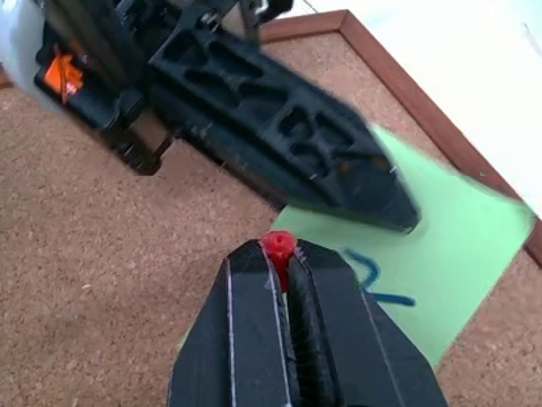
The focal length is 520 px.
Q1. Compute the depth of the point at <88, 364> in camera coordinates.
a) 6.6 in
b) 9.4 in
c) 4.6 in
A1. a

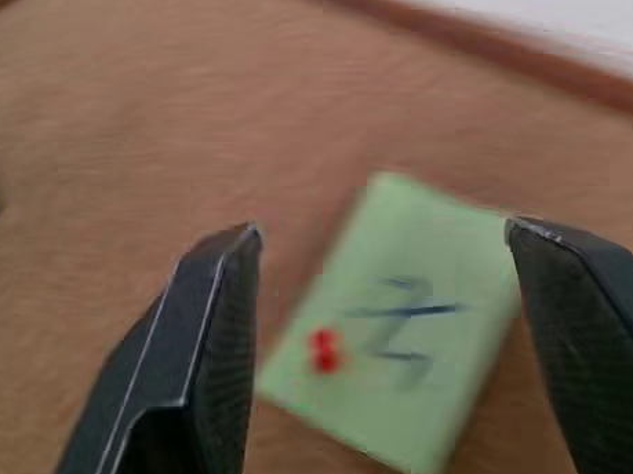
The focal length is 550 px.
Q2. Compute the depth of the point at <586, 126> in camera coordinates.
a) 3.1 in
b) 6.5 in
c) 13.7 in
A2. b

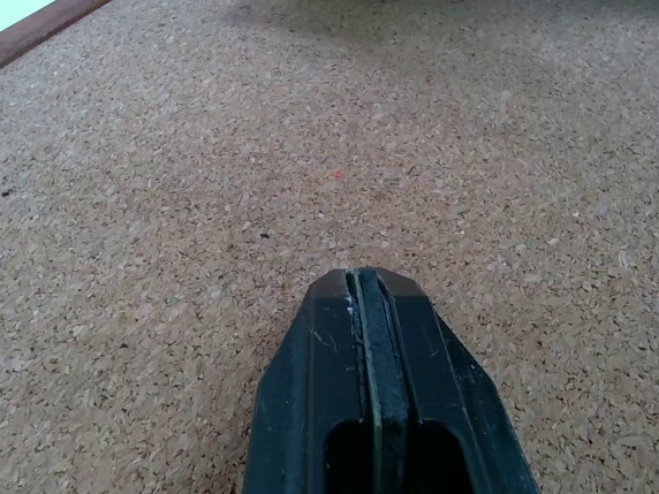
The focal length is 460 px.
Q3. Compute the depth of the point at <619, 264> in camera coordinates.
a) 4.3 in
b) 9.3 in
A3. a

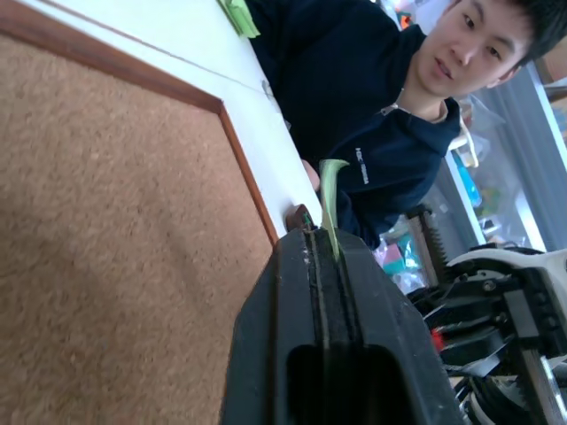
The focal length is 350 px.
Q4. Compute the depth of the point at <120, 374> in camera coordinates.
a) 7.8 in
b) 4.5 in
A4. b

